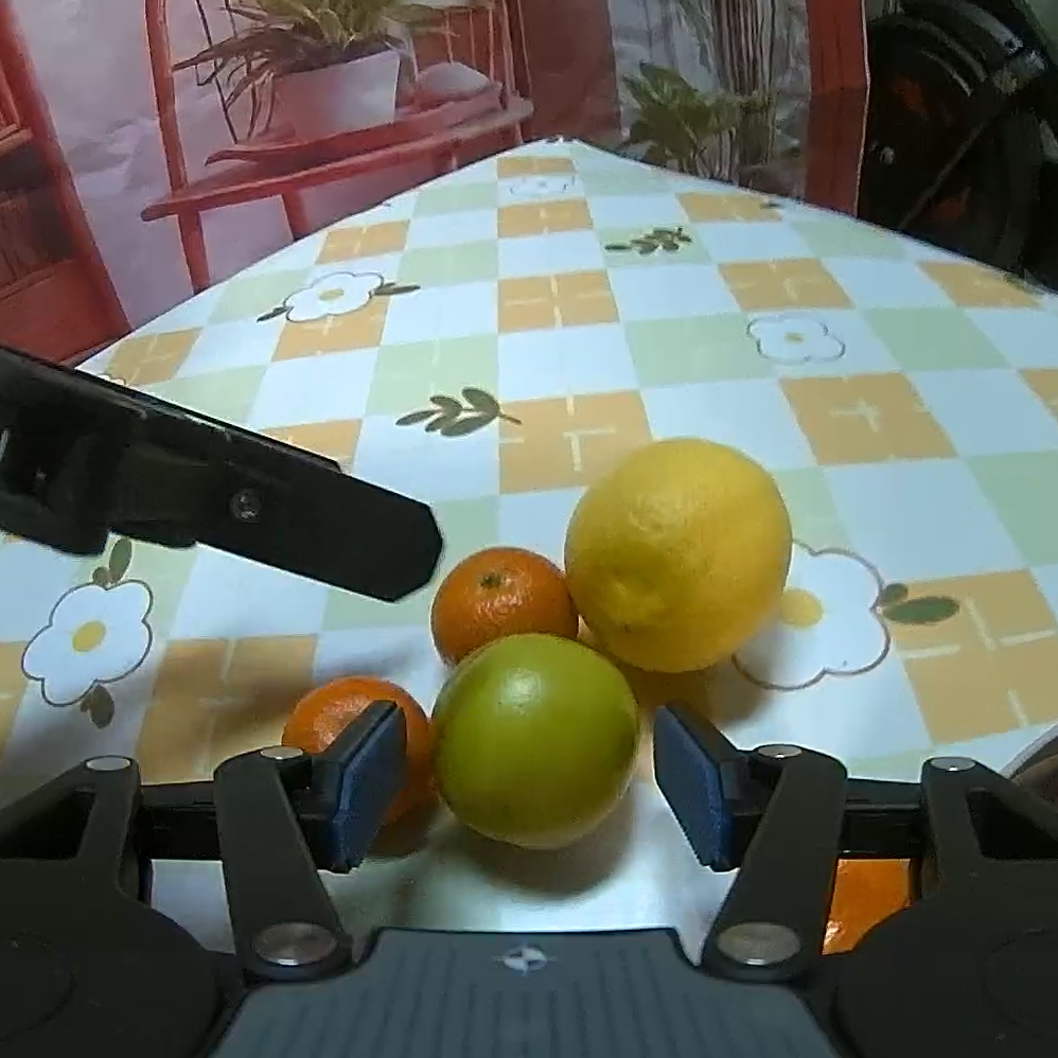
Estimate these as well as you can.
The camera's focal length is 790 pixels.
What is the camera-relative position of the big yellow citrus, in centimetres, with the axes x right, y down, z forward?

(3.3, 0.7, 16.9)

